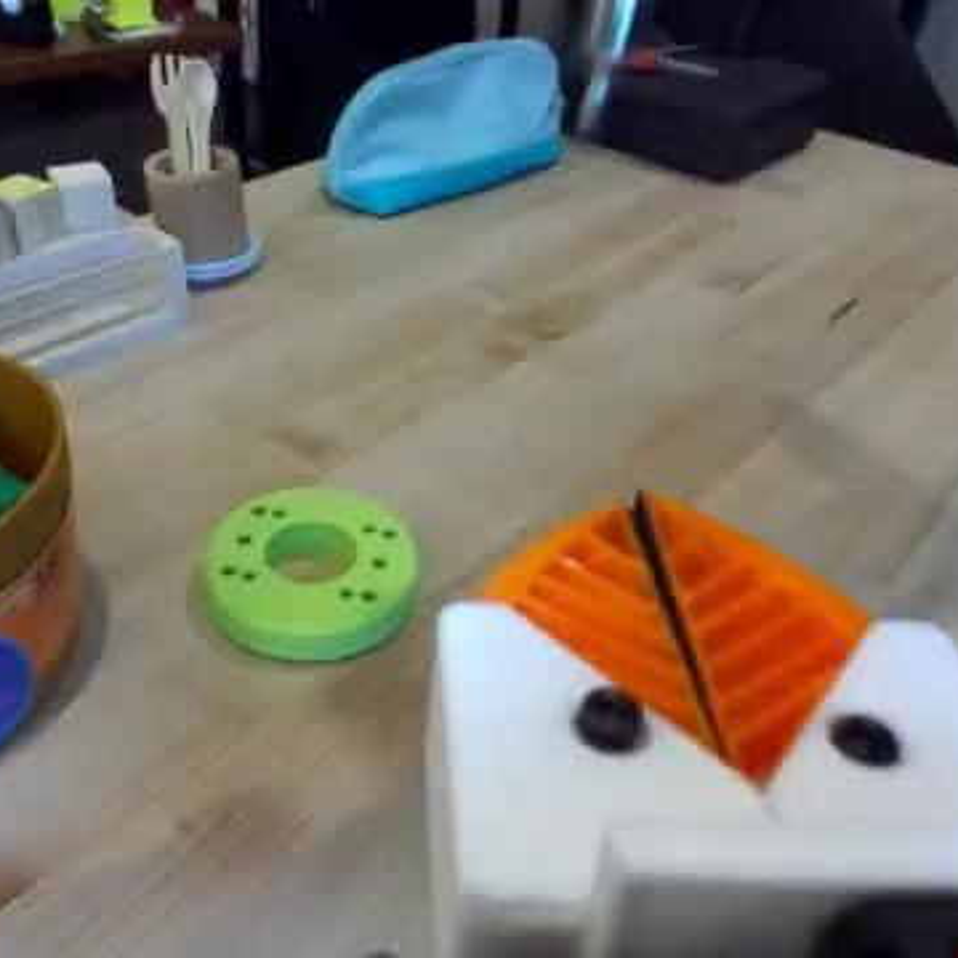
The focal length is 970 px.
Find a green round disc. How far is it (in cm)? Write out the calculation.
Pixel: (307, 573)
Opposite edges: (203, 573), (416, 573)
Span in pixels = 416 - 203 = 213 px
Actual span ≈ 8.5 cm
Distance from the camera = focal length · actual span / span in pixels = 970 · 8.5 / 213 = 38.7 cm
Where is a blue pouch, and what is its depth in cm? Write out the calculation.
Pixel: (448, 121)
Opposite edges: (422, 60), (460, 194)
Span in pixels = √((460 - 422)² + (194 - 60)²) = 139 px
Actual span ≈ 9.7 cm
Distance from the camera = focal length · actual span / span in pixels = 970 · 9.7 / 139 = 67.7 cm
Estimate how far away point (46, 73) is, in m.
1.38
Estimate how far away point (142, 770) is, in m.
0.34
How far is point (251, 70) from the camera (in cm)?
267.5
